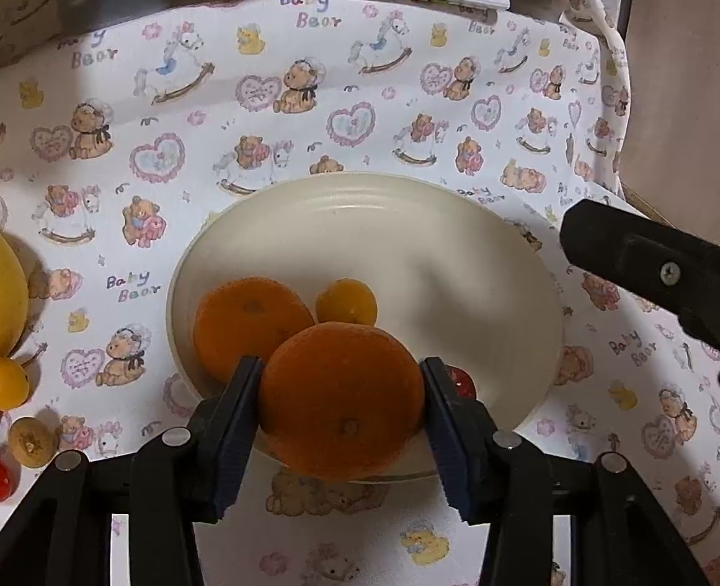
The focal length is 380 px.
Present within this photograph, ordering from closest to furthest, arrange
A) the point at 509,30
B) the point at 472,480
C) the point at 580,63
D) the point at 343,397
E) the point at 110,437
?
the point at 472,480 < the point at 343,397 < the point at 110,437 < the point at 509,30 < the point at 580,63

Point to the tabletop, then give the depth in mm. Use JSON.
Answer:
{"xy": [340, 100], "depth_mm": 229}

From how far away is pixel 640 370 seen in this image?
179 mm

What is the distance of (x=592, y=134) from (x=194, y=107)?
413mm

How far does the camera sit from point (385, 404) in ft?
0.315

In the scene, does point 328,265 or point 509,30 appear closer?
point 328,265

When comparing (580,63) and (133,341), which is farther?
(580,63)

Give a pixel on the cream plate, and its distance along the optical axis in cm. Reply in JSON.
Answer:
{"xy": [402, 224], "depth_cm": 24.1}

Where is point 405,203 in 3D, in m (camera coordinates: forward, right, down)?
(0.243, 0.030, -0.058)

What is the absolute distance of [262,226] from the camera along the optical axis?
22.0cm

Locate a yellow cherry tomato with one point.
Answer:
[5, 382]

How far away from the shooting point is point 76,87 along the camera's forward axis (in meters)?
0.141

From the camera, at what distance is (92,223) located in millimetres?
201

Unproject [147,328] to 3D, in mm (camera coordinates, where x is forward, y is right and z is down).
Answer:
(182, -114, 21)

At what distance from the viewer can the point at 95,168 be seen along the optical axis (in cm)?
18.2

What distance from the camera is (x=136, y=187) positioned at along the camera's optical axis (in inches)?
8.08

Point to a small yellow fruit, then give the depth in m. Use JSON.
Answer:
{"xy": [347, 302], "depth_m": 0.166}

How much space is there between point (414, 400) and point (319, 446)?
0.092 feet

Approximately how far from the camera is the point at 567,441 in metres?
0.153

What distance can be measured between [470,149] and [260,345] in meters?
0.258

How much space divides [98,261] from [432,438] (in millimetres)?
226
